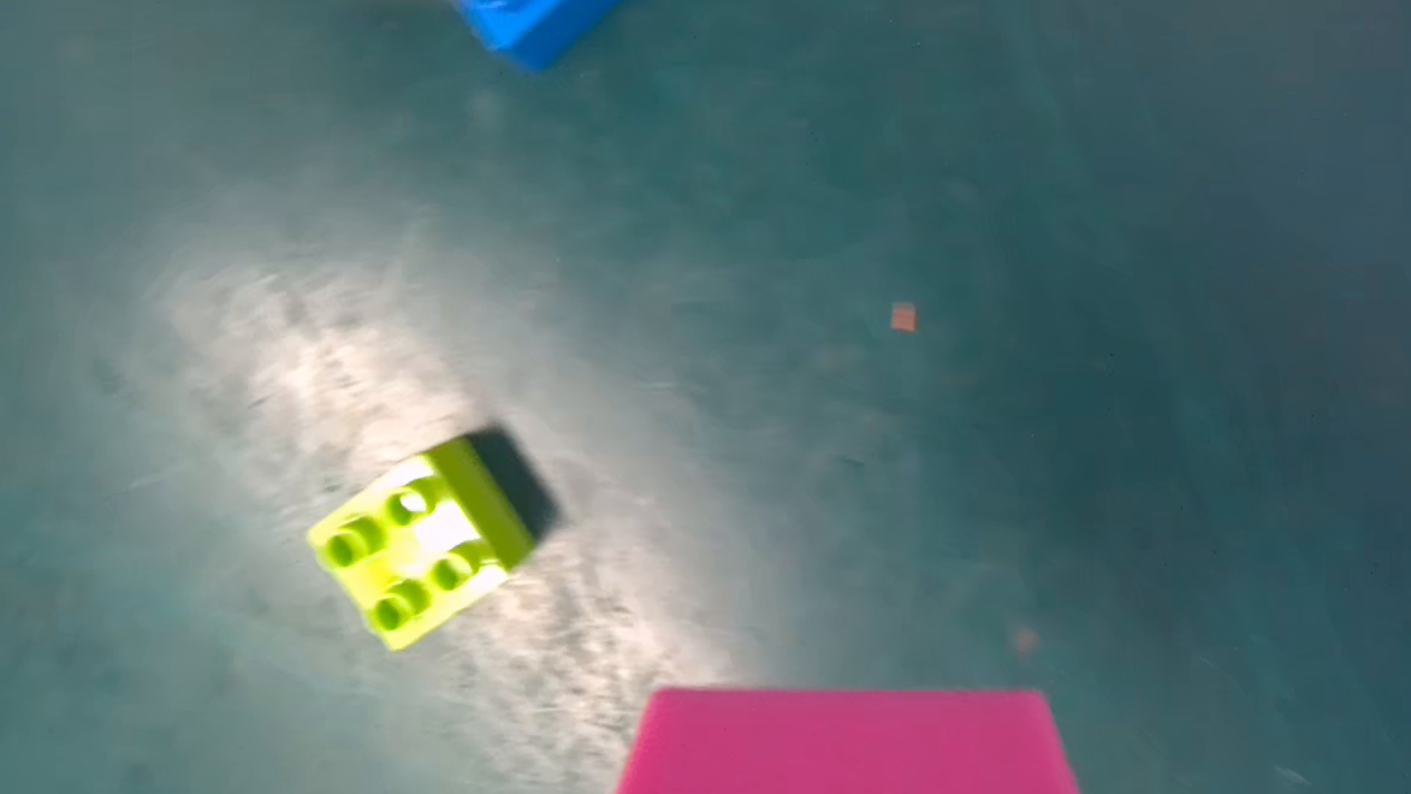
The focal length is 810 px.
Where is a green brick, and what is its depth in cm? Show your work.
Position in the image: (428, 538)
Opposite edges: (347, 593), (499, 491)
Size in pixels = sqrt((499 - 347)**2 + (593 - 491)**2) = 183 px
Physical size ~ 4.0 cm
Distance = focal length * physical size / size in pixels = 810 * 4.0 / 183 = 17.7 cm
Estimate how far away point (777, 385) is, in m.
0.189
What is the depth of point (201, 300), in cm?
18.5
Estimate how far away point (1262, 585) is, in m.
0.198
